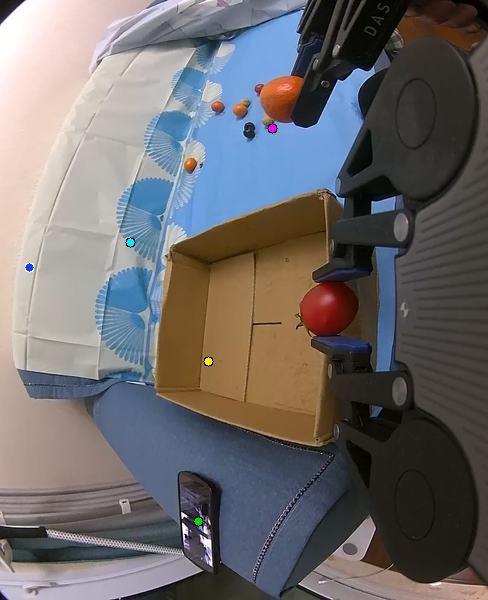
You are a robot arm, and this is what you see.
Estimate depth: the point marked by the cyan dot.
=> 0.733 m
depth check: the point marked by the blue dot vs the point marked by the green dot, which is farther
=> the point marked by the blue dot
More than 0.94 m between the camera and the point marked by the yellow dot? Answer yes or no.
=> no
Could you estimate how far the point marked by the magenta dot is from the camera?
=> 0.551 m
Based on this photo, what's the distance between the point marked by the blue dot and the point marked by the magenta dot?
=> 0.721 m
